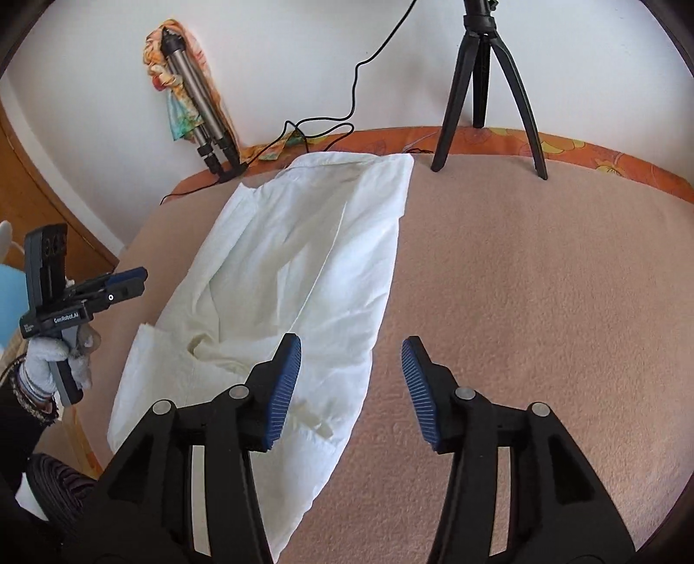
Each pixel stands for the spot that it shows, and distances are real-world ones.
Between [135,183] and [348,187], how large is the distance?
84.0cm

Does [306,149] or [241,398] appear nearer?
[241,398]

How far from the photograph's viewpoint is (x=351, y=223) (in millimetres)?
194

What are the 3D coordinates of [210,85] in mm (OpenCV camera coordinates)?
(-225, -308, 311)

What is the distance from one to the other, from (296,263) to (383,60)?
29.2 cm

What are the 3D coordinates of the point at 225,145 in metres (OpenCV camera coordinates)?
(-0.213, -0.223, 0.388)

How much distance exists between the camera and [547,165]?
22.4cm

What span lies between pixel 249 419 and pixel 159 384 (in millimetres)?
197

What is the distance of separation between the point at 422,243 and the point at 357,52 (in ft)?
0.91

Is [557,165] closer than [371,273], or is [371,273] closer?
[371,273]

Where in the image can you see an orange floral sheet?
[607,152]

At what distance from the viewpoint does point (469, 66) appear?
0.17 meters

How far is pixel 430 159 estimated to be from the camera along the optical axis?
0.28 m

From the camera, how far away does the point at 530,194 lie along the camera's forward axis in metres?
0.21

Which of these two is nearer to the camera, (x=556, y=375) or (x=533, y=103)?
(x=556, y=375)

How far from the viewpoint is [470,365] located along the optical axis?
0.498 feet

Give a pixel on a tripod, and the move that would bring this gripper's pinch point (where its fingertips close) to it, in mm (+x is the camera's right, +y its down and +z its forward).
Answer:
(481, 86), offset (150, -252, 96)

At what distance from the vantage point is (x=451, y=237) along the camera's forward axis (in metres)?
0.21

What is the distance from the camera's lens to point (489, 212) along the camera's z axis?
8.37 inches
